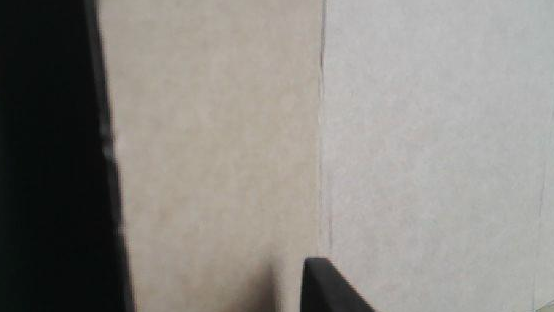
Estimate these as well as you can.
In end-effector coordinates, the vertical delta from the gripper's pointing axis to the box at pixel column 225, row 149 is 42 mm up.
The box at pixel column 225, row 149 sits 92 mm from the camera.
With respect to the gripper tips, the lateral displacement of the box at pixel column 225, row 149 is 5 mm left.
